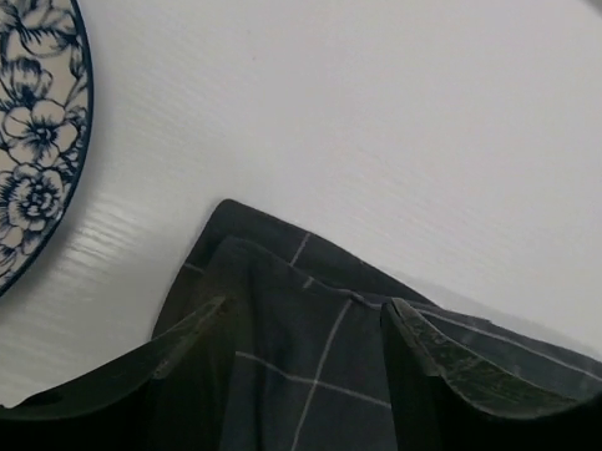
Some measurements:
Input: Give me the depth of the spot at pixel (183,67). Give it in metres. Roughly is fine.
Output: about 0.23 m
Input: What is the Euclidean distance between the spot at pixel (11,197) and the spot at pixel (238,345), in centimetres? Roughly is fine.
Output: about 11 cm
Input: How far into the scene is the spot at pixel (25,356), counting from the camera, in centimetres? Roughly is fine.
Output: about 20 cm
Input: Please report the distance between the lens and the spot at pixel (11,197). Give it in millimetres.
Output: about 189 mm
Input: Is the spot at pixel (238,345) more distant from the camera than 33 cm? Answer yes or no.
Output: no
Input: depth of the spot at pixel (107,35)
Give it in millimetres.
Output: about 218 mm
